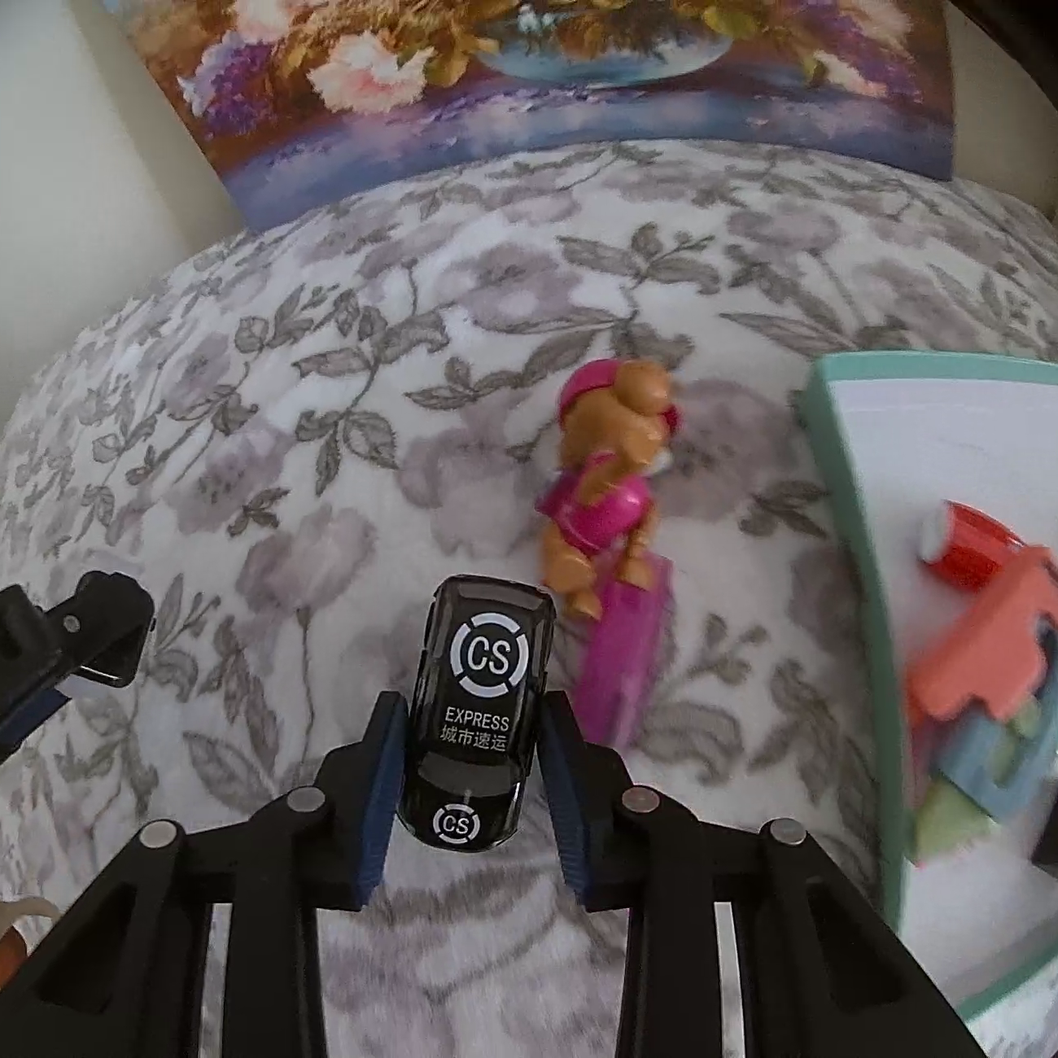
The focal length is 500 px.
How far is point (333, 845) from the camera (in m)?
0.067
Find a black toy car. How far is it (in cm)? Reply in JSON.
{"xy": [478, 709], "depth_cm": 10.3}
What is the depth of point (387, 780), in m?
0.087
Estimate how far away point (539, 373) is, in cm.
18.7
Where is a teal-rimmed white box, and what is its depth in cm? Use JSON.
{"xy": [856, 505], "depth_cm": 11.1}
